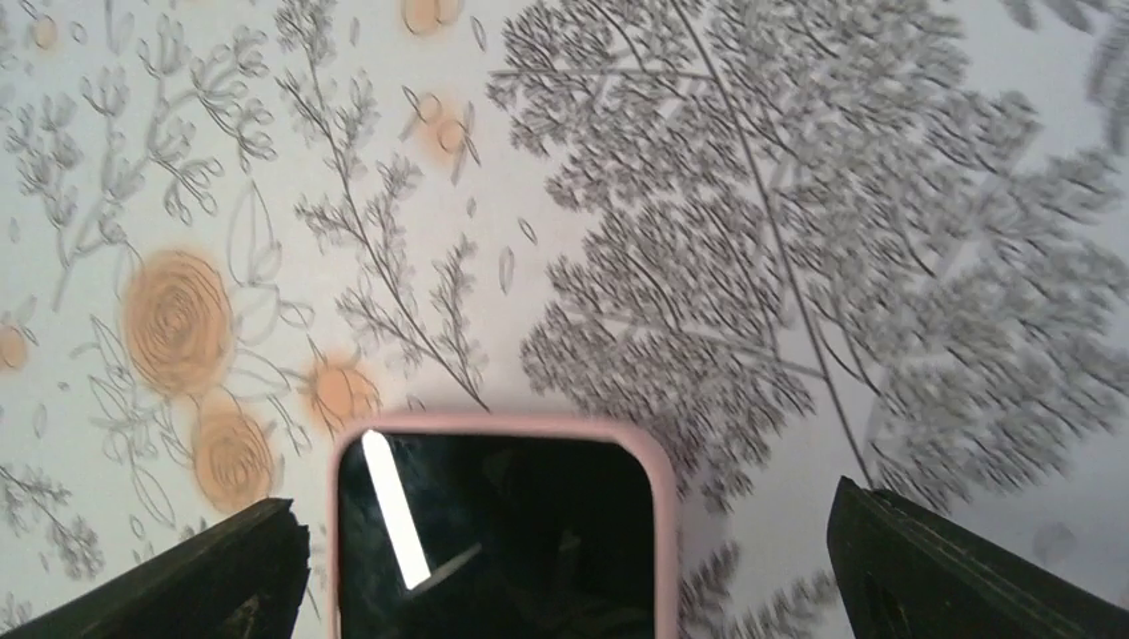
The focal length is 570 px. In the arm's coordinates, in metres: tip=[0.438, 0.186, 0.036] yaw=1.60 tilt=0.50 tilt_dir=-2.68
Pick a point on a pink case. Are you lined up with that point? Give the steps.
Pink case: at (554, 426)
Spot straight below the gripper: (597, 501)
Offset right in the picture: about -0.009 m
Offset up in the picture: about 0.014 m
Picture right, in the arm's axes = (cos(yaw), sin(yaw)) = (cos(1.60), sin(1.60)) = (-0.029, 1.000)
Picture up, in the arm's axes = (-sin(yaw), cos(yaw)) = (-1.000, -0.029)
Move = offset right * picture right + offset up * picture up = -0.009 * (-0.029, 1.000) + 0.014 * (-1.000, -0.029) = (-0.014, -0.009) m
Target = tip + move = (0.438, 0.186) + (-0.014, -0.009) = (0.424, 0.177) m
Length of the move = sqrt((-0.014)^2 + (-0.009)^2) = 0.017 m
Lined up (within 0.02 m)? 0.017 < 0.02, so yes
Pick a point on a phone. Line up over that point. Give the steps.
Phone: at (503, 518)
Spot straight below the gripper: (597, 501)
Offset right in the picture: about -0.019 m
Offset up in the picture: about -0.004 m
Picture right, in the arm's axes = (cos(yaw), sin(yaw)) = (cos(1.60), sin(1.60)) = (-0.029, 1.000)
Picture up, in the arm's axes = (-sin(yaw), cos(yaw)) = (-1.000, -0.029)
Move = offset right * picture right + offset up * picture up = -0.019 * (-0.029, 1.000) + (-0.004) * (-1.000, -0.029) = (0.005, -0.019) m
Target = tip + move = (0.438, 0.186) + (0.005, -0.019) = (0.443, 0.167) m
Length of the move = sqrt(0.005^2 + (-0.019)^2) = 0.01965 m
Lined up before the move (within 0.02 m)? 0.01965 < 0.02, so yes
